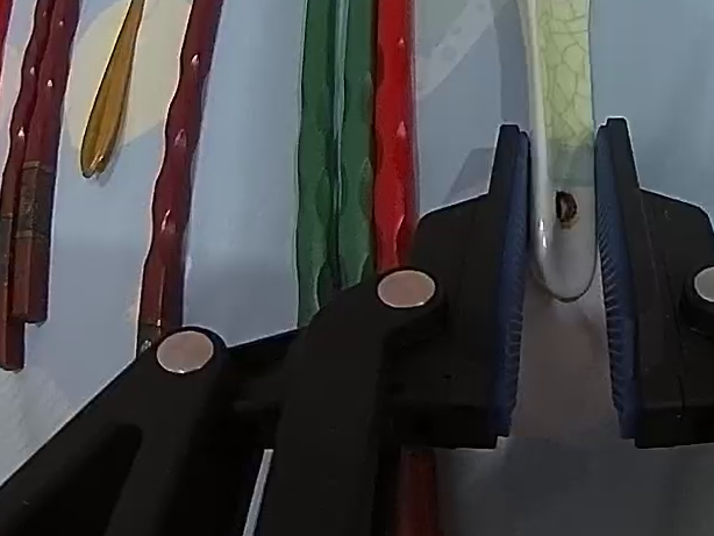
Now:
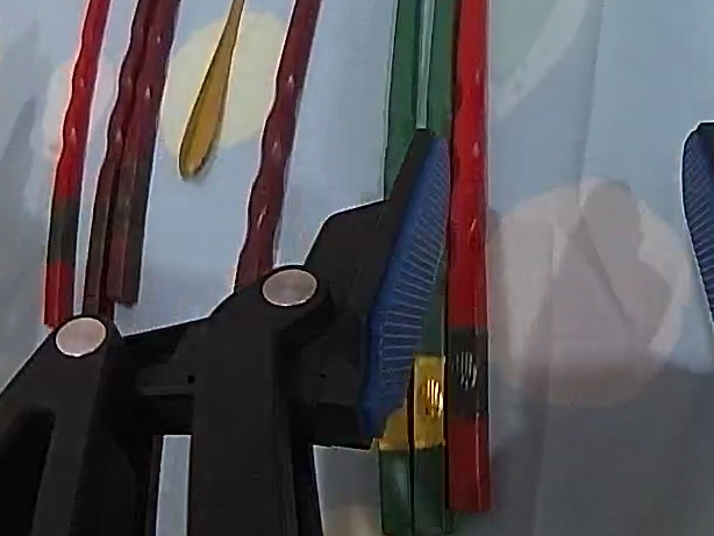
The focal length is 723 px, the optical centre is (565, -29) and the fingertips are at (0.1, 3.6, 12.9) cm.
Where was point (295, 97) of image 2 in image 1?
[202, 79]
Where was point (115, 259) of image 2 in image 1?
[19, 272]
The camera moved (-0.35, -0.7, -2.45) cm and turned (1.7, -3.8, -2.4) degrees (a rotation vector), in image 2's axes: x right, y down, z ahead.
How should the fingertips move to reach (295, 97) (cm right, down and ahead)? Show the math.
Same point in image 1: (202, 79)
Lens distortion: too large to triangulate
Estimated depth ≈ 17.5 cm
Right of the camera ≈ -7.0 cm
Down from the camera ≈ 3.2 cm
Offset = (right, down, depth) − fingertips = (-7.0, 3.2, 17.5) − (0.1, 3.6, 12.9) = (-7.1, -0.4, 4.6) cm
Is that point where the fingertips would close? no
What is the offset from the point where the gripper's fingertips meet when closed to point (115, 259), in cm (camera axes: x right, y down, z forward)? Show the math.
Same point in image 1: (19, 272)
Lens distortion: too large to triangulate
Estimated depth ≈ 15.4 cm
Right of the camera ≈ -12.0 cm
Down from the camera ≈ 7.7 cm
Offset = (right, down, depth) − fingertips = (-12.0, 7.7, 15.4) − (0.1, 3.6, 12.9) = (-12.1, 4.1, 2.5) cm
Is that point where the fingertips would close? no
